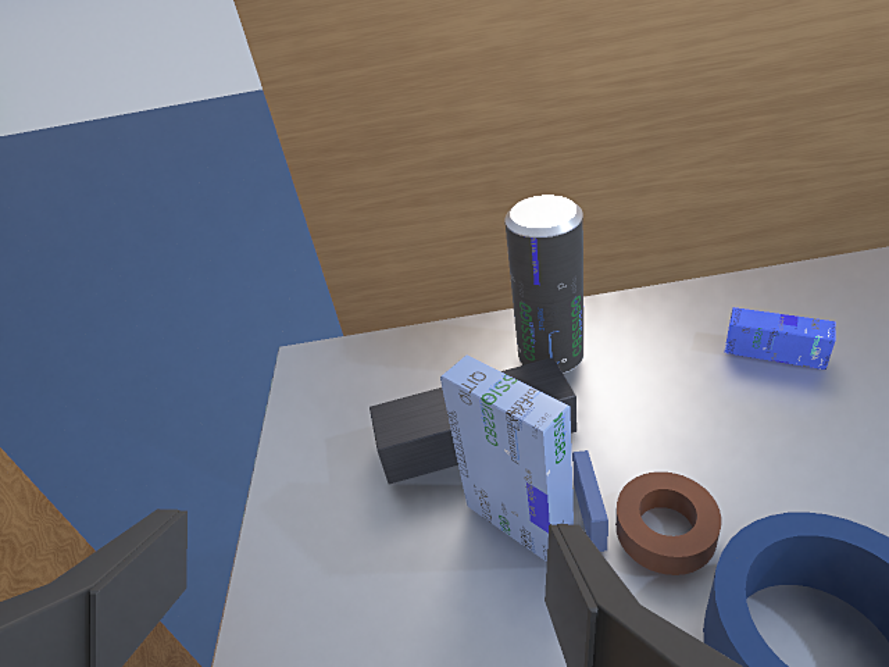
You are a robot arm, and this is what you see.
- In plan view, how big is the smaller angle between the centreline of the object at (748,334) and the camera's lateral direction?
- 25 degrees
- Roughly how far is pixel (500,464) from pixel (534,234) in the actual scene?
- 15.6 cm
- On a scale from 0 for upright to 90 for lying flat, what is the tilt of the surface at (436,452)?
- 0 degrees
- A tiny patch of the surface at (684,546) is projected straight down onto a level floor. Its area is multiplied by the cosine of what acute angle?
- 0 degrees
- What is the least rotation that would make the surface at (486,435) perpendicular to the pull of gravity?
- 90 degrees
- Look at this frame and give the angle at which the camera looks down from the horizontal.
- 39 degrees
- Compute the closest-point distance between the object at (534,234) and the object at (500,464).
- 10.8 cm
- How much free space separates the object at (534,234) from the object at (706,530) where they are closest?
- 11.7 cm
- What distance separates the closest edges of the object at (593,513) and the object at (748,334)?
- 16.4 cm
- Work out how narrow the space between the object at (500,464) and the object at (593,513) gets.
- 0.8 cm
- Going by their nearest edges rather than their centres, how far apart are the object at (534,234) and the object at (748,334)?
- 10.6 cm
